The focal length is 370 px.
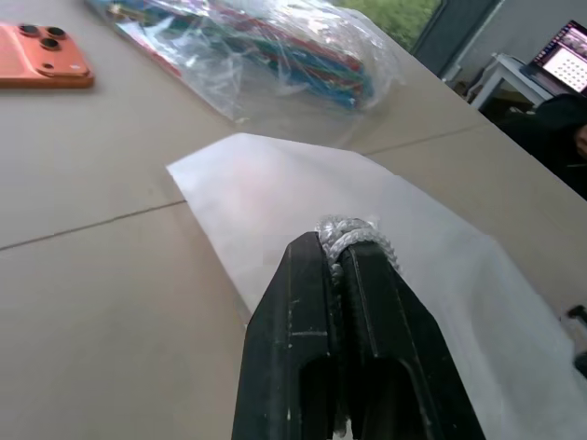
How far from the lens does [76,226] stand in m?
0.230

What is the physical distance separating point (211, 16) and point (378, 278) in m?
0.384

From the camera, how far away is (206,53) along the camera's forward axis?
1.229 feet

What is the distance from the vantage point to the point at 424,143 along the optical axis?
489 mm

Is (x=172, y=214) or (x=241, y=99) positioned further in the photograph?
(x=241, y=99)

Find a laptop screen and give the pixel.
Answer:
[574, 67]

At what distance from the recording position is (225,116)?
1.202 feet

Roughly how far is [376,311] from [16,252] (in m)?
0.220

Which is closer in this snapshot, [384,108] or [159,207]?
[159,207]

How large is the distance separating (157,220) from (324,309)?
217mm

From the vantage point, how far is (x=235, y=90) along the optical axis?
14.49 inches

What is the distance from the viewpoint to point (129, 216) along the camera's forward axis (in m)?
0.249

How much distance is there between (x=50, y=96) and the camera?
29.8cm

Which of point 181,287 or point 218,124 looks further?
point 218,124

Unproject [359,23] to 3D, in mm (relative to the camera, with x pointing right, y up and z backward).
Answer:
(100, 299, -554)

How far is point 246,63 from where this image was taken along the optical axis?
0.375 m

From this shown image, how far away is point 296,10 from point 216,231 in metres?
0.363

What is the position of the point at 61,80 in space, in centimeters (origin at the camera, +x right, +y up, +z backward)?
(-19.5, 11.7, -30.4)
